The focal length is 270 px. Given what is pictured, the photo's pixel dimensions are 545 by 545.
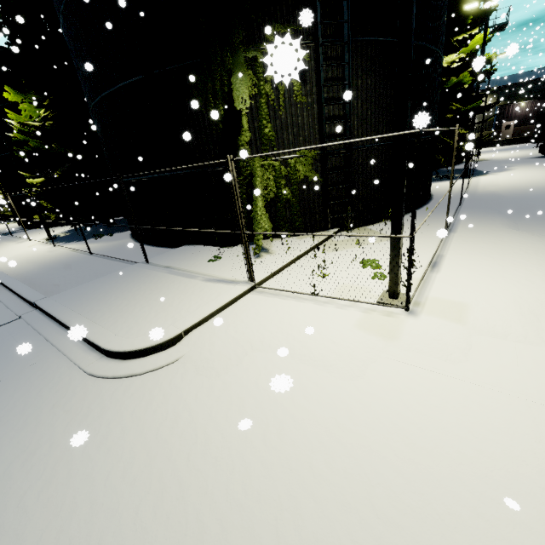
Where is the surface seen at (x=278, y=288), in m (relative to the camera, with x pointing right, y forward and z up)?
(0.16, 6.77, -0.39)

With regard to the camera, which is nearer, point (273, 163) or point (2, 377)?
point (2, 377)

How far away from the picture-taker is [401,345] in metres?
4.42

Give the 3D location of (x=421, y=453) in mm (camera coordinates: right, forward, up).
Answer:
(1587, 2895, -1922)

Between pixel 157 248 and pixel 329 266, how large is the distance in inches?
321

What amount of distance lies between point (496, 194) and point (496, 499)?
1519cm

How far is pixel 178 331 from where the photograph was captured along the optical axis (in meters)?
5.21

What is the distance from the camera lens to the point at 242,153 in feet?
15.1

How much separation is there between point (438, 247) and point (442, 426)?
5.75 metres

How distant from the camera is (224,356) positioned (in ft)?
15.4

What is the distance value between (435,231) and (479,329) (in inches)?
224

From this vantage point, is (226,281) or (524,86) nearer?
(226,281)

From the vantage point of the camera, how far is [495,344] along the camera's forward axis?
4203 mm

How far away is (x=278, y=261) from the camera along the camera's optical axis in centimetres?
802

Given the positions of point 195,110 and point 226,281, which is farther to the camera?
point 195,110

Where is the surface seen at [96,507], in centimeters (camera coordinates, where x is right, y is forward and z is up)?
(-182, 281, -243)

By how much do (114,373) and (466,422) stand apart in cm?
515

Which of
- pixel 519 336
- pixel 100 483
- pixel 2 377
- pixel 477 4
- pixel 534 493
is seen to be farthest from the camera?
pixel 477 4

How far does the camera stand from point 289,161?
934 cm

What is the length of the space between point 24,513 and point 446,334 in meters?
5.84

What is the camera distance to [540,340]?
13.6 ft

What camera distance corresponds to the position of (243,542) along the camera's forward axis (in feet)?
7.93

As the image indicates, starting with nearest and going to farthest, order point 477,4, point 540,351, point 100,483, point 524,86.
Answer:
1. point 100,483
2. point 540,351
3. point 477,4
4. point 524,86
